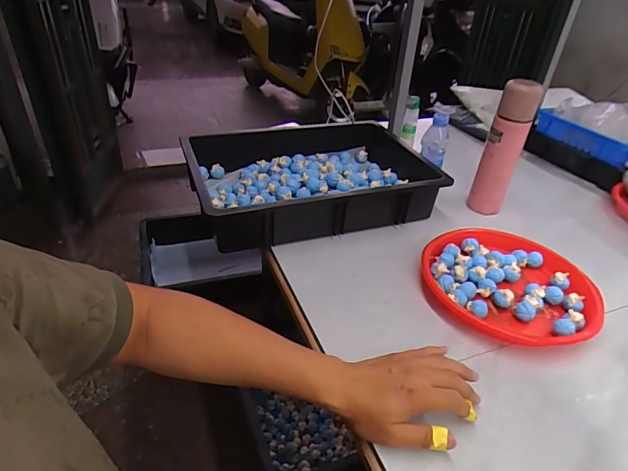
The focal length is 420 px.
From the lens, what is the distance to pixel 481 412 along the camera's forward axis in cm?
47.9

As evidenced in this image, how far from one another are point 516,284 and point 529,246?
0.097 meters

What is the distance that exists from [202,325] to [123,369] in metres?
1.043

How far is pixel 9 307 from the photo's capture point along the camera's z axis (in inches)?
11.89

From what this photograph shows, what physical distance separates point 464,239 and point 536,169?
44.5 centimetres

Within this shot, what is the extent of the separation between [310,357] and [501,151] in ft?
1.797

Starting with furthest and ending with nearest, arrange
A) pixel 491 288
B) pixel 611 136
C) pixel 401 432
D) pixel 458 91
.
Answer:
pixel 458 91 > pixel 611 136 > pixel 491 288 > pixel 401 432

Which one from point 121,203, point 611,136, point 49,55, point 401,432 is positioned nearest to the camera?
point 401,432

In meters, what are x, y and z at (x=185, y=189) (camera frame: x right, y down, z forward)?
(-0.655, -0.234, 2.133)

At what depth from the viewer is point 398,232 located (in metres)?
0.766

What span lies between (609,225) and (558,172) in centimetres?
20.6

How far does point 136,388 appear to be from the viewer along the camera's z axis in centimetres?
126.9

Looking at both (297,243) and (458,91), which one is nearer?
(297,243)

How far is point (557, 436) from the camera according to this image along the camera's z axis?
46.4 cm

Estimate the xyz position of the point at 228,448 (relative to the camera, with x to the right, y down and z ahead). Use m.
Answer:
(-0.237, 0.590, 1.157)

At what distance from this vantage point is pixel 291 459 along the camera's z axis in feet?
3.187

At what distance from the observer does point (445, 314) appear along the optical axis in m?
0.599

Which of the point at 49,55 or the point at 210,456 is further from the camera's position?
the point at 49,55

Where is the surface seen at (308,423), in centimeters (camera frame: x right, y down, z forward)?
(-1.5, 47.4, 105.6)

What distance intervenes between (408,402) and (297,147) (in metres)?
0.618

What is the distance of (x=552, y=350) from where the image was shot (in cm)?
56.2

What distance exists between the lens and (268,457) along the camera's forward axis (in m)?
0.943

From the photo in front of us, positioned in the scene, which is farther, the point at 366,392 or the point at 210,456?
the point at 210,456
